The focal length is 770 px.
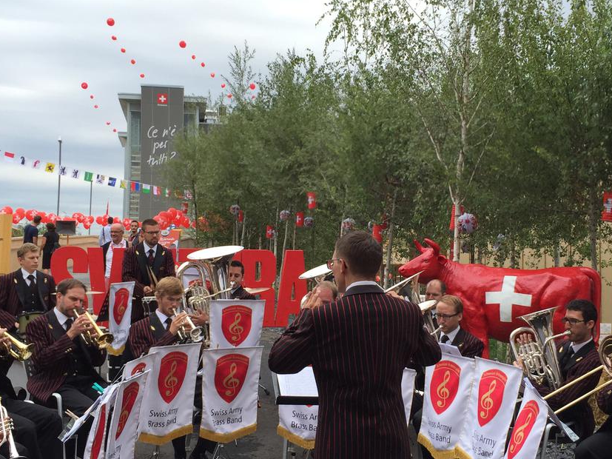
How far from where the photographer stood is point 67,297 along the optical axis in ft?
22.1

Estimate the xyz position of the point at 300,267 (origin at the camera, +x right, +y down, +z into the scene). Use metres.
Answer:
(-0.12, 0.79, 15.94)

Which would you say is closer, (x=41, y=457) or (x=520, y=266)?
(x=41, y=457)

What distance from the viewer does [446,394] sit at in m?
6.02

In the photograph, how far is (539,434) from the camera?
5.02 metres

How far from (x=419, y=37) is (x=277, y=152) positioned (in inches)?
327

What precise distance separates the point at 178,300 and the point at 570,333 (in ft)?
11.6

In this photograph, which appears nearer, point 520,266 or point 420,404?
point 420,404

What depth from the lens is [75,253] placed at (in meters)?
16.0

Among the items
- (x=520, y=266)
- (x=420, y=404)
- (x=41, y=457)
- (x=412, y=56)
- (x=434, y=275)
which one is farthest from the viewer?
(x=520, y=266)

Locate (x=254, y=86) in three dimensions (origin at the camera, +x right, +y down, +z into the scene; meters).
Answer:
(-1.71, -4.75, 25.89)

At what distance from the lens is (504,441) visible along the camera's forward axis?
17.8 ft

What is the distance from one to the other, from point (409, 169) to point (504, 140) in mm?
4478

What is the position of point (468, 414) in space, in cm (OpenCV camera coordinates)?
(125, 143, 584)

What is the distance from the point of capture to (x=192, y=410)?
6.44m

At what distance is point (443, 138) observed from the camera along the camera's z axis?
1454 centimetres

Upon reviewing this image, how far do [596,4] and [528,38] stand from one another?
1.52 metres

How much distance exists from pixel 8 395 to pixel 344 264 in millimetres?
3803

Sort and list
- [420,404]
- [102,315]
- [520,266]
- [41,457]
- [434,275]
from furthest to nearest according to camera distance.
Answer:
[520,266] > [102,315] > [434,275] > [420,404] > [41,457]

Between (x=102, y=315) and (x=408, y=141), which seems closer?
(x=102, y=315)

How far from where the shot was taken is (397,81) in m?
14.9

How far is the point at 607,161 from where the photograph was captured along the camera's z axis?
10142mm

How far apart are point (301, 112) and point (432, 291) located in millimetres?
15034
